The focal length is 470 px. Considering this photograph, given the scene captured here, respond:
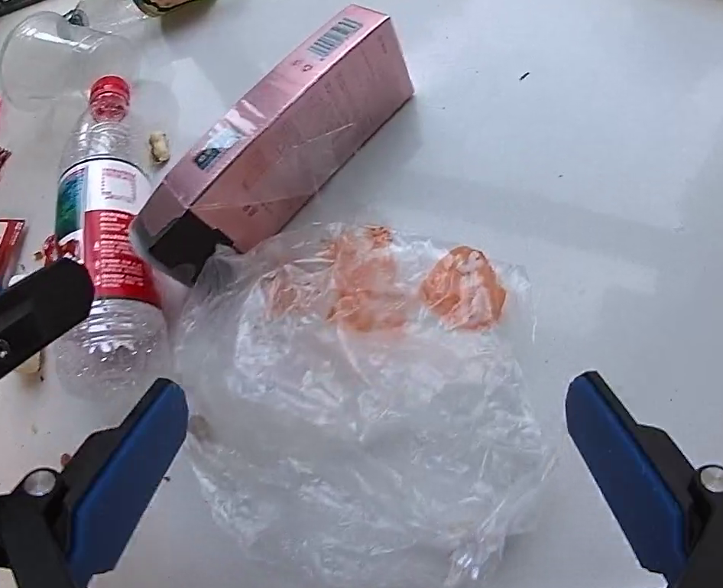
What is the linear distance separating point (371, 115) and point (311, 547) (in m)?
0.212

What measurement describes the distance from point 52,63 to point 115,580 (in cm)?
37.8

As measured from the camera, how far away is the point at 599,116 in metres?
0.219

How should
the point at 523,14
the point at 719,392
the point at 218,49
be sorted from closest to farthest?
the point at 719,392 < the point at 523,14 < the point at 218,49

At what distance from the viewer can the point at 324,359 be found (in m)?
0.176

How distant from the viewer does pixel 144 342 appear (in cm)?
20.6

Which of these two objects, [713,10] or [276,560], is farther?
[713,10]

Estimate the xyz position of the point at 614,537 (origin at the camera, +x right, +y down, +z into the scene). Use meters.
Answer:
(0.108, 0.109, 0.162)

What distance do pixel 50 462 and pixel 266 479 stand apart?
0.175 m

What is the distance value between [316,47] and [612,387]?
0.211m

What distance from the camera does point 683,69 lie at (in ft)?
0.698

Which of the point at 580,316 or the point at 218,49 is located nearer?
the point at 580,316

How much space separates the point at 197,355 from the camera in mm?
198

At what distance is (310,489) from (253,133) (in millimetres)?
154

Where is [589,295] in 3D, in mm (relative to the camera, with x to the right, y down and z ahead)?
(104, 2, 197)

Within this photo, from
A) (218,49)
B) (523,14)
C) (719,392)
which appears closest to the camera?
(719,392)

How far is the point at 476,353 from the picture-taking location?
0.616 feet

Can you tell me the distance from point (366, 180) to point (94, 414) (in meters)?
0.212

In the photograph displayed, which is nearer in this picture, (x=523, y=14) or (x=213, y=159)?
(x=213, y=159)

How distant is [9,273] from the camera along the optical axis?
29.5cm

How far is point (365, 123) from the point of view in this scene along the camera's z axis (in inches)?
9.36

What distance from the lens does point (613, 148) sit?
212 millimetres

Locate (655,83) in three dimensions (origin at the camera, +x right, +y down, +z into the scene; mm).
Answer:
(174, -121, 215)
